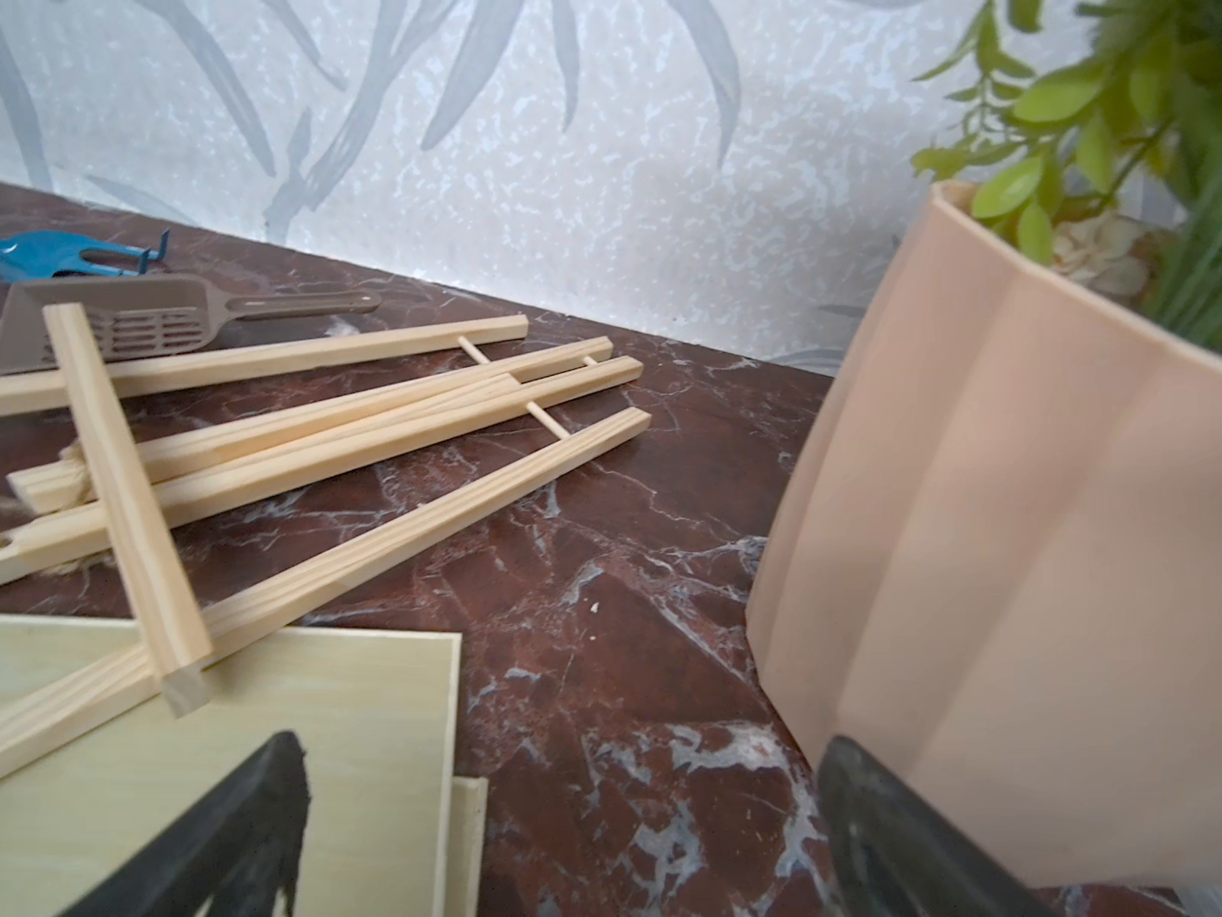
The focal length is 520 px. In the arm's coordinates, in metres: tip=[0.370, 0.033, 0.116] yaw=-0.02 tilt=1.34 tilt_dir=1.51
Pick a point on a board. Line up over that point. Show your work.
Board: pixel (363, 689)
Where the gripper would land: (503, 912)
Gap right in the picture ~ -0.058 m
Gap up in the picture ~ 0.055 m
Picture right, in the arm's axes = (cos(yaw), sin(yaw)) = (cos(-0.02), sin(-0.02)) = (1.000, -0.020)
Picture up, in the arm's axes = (-sin(yaw), cos(yaw)) = (0.020, 1.000)
Move = gap right * picture right + gap up * picture up = -0.058 * (1.000, -0.020) + 0.055 * (0.020, 1.000) = (-0.057, 0.056) m
Goal = tip + move = (0.370, 0.033) + (-0.057, 0.056) = (0.313, 0.089) m
Length of the move = sqrt((-0.057)**2 + 0.056**2) = 0.080 m
Lined up already (within 0.02 m)? 0.080 >= 0.02, so no
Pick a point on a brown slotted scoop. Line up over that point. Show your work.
Brown slotted scoop: pixel (154, 313)
Where the gripper would land: (503, 912)
Gap right in the picture ~ -0.251 m
Gap up in the picture ~ 0.269 m
Picture right, in the arm's axes = (cos(yaw), sin(yaw)) = (cos(-0.02), sin(-0.02)) = (1.000, -0.020)
Picture up, in the arm's axes = (-sin(yaw), cos(yaw)) = (0.020, 1.000)
Move = gap right * picture right + gap up * picture up = -0.251 * (1.000, -0.020) + 0.269 * (0.020, 1.000) = (-0.246, 0.274) m
Goal = tip + move = (0.370, 0.033) + (-0.246, 0.274) = (0.124, 0.307) m
Length of the move = sqrt((-0.246)**2 + 0.274**2) = 0.368 m
Lined up already (within 0.02 m)? 0.368 >= 0.02, so no
